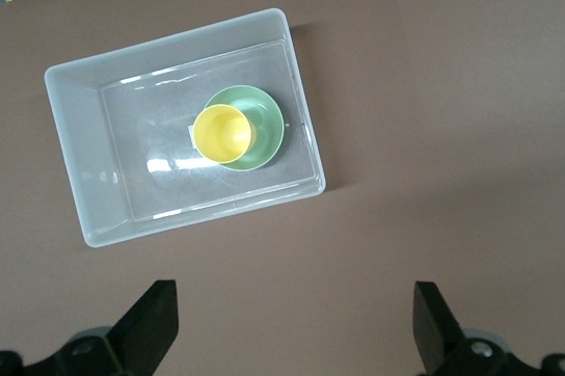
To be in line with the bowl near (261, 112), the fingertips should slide 8 cm left.
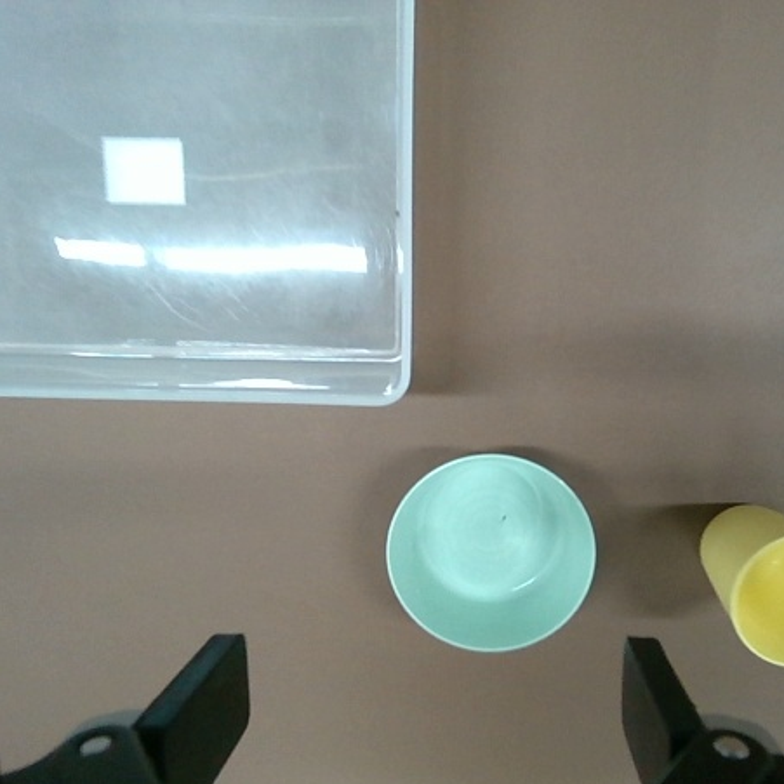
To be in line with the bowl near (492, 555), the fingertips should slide 2 cm right.
